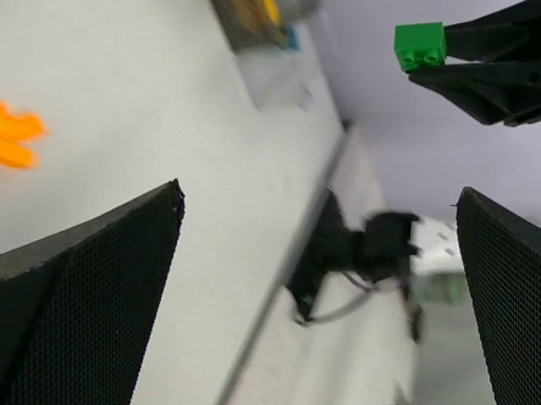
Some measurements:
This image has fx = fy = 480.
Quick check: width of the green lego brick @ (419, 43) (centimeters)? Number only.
3.3
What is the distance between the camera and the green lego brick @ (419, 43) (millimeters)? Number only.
318
